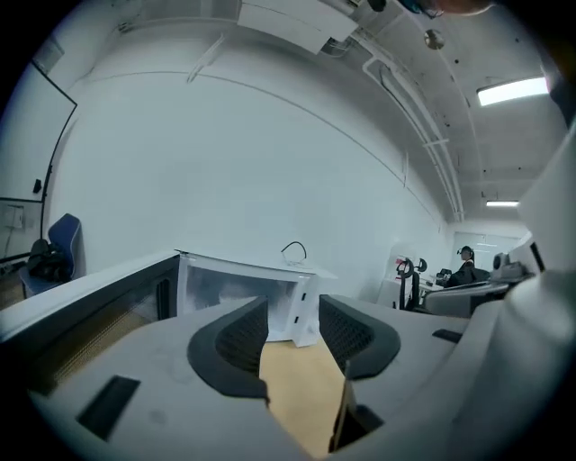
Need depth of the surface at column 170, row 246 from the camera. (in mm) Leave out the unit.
631
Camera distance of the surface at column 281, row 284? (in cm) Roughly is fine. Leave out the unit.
36
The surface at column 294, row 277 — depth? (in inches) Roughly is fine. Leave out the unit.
13
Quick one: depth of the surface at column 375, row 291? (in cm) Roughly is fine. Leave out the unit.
133
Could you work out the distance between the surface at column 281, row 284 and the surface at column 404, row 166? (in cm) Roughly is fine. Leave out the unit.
225
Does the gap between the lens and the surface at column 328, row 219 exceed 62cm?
yes
